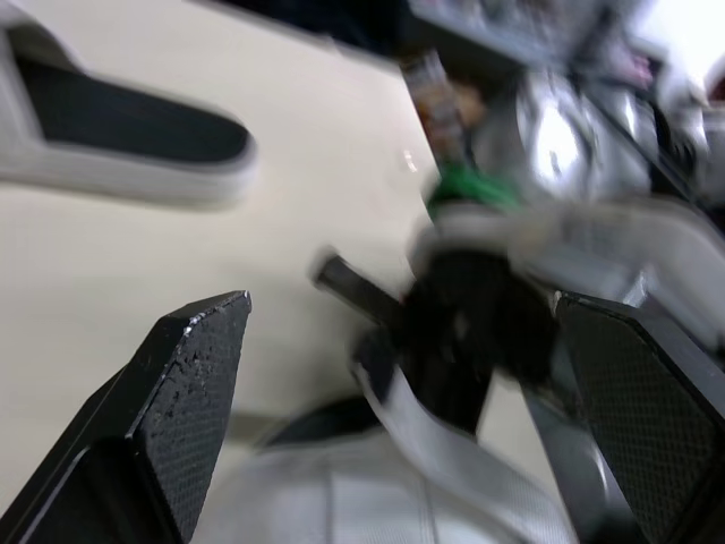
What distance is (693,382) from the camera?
61mm

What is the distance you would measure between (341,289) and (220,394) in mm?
91

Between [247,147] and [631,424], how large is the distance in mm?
268

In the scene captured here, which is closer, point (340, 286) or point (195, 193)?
point (340, 286)

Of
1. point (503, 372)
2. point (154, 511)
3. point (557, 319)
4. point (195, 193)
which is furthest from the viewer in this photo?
point (195, 193)

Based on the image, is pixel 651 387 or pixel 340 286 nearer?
pixel 651 387

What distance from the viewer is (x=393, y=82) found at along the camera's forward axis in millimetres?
576

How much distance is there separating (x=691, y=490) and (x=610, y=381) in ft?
0.07

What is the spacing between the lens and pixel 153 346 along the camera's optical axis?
0.226 ft

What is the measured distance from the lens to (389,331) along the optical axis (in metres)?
0.17

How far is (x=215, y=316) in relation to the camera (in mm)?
83

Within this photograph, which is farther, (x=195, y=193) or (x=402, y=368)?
(x=195, y=193)

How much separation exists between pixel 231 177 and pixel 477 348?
18.6 cm

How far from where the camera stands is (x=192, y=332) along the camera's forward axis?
7.2 centimetres

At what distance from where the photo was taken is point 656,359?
0.07 metres

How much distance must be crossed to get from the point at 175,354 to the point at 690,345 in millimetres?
80

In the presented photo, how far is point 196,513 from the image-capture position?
7.2cm

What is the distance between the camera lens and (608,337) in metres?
0.08

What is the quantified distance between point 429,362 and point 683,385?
107mm

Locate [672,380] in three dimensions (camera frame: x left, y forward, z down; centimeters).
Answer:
(-4.5, 6.4, 1.6)

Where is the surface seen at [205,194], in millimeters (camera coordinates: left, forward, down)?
(95, 266, -46)

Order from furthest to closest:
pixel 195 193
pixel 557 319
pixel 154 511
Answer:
pixel 195 193, pixel 557 319, pixel 154 511

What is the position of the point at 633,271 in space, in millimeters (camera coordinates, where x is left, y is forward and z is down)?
(-70, 115, 0)
